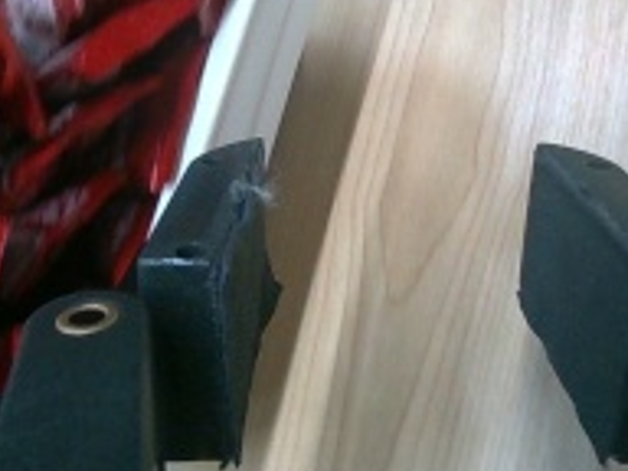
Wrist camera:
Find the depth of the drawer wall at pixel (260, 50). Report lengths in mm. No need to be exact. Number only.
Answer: 131
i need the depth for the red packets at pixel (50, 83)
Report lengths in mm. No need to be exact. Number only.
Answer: 127
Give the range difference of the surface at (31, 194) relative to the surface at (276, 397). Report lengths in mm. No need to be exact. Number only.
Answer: -44
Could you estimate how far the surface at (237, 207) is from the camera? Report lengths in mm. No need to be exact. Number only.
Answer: 89
